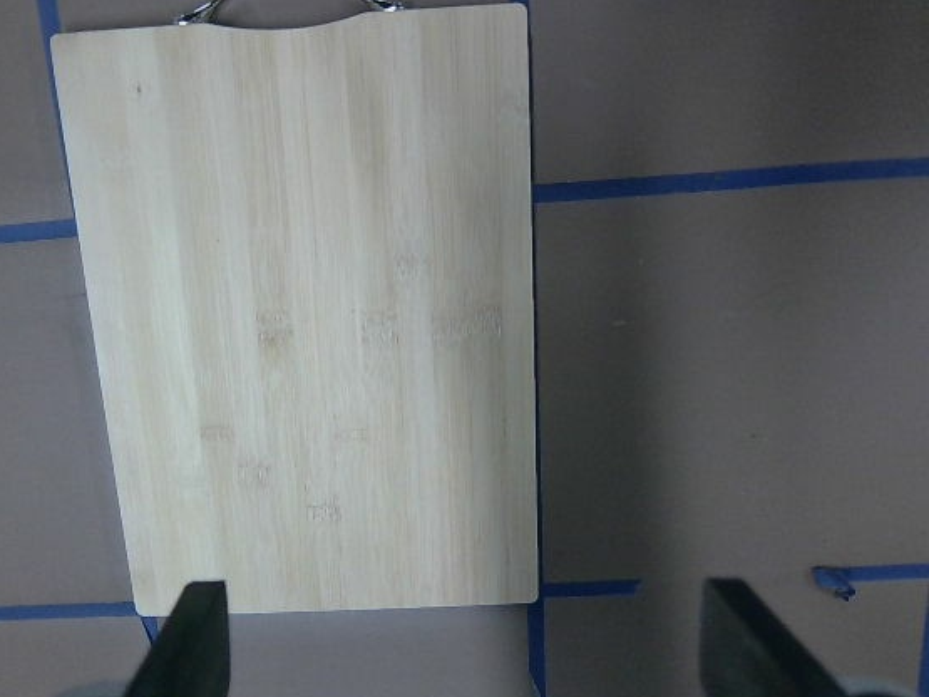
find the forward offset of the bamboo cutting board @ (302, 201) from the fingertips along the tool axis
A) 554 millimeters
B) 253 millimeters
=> B
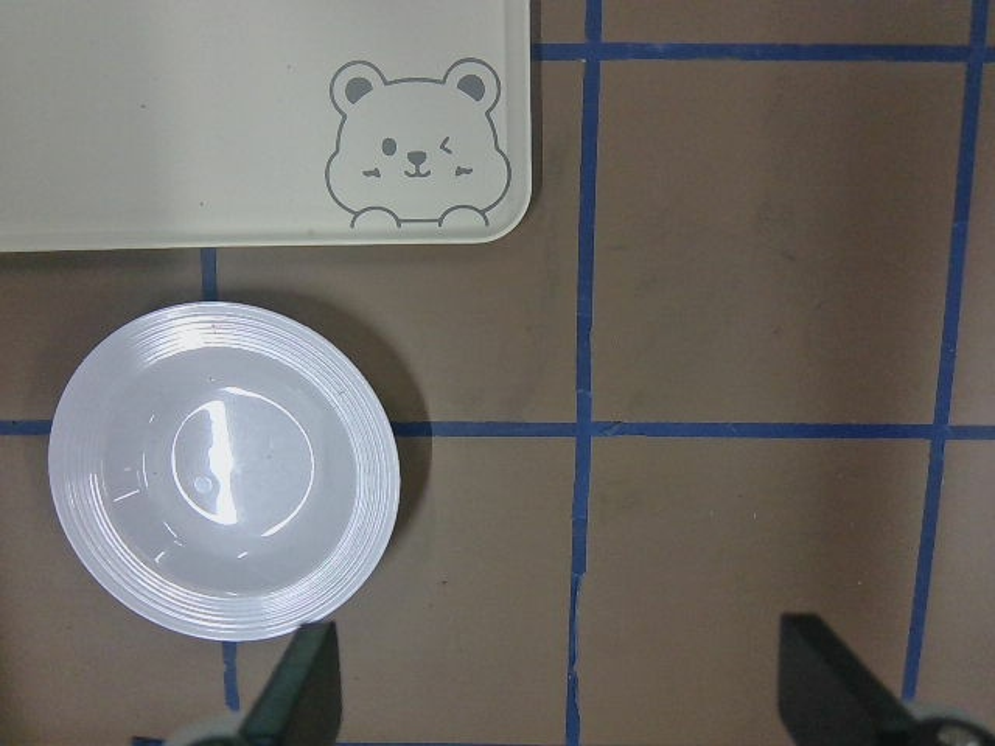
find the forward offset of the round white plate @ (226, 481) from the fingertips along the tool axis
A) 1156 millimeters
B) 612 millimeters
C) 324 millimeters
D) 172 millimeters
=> C
